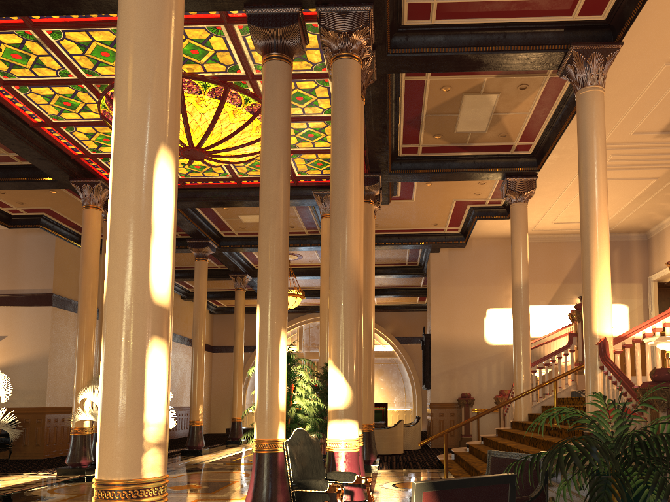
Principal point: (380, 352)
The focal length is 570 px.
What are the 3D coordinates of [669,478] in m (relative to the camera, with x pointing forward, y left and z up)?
(2.70, -1.38, -0.60)

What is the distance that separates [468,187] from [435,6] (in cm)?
608

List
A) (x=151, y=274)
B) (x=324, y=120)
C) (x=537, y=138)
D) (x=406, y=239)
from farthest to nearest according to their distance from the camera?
(x=406, y=239) → (x=537, y=138) → (x=324, y=120) → (x=151, y=274)

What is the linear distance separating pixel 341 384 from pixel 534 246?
1243 centimetres

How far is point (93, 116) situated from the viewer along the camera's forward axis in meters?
9.58

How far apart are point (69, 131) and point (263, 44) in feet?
17.5

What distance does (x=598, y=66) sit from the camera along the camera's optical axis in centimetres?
738

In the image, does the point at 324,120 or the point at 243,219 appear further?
the point at 243,219

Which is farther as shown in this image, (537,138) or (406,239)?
(406,239)

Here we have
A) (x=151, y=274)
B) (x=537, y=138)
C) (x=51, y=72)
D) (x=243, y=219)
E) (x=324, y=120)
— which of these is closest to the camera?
(x=151, y=274)

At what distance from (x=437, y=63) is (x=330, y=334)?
415 centimetres

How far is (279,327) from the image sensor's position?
6.40 metres

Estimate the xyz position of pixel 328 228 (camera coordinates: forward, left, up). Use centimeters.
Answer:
(1223, 113, 266)

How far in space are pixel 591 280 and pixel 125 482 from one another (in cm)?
608

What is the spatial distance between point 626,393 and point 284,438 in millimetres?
3814

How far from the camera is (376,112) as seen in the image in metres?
9.00

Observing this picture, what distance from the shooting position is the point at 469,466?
9.16 meters

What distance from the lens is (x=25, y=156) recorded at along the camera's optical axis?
10.4 meters

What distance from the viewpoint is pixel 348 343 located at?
634 cm

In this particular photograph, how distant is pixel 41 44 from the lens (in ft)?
25.1

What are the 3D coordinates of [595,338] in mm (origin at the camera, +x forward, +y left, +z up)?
(7120, -2701, 167)

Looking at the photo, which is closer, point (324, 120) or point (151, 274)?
point (151, 274)

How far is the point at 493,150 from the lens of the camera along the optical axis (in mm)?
11056
